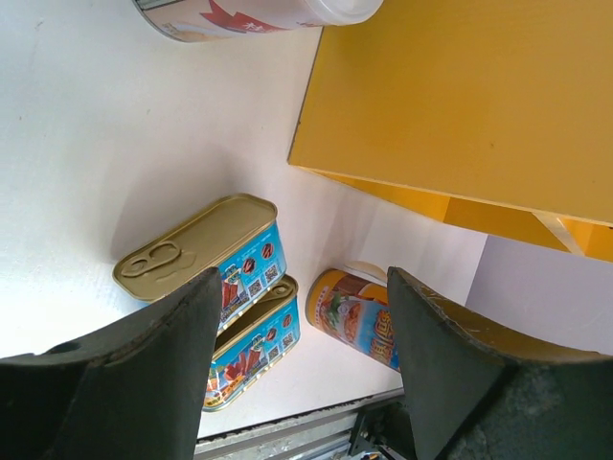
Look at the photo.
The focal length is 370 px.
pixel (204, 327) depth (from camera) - 12.2 centimetres
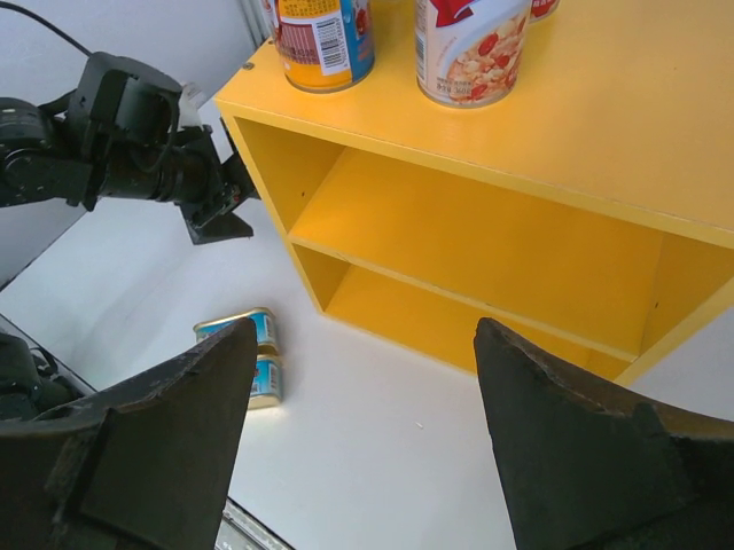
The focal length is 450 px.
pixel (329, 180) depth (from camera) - 47.1 centimetres
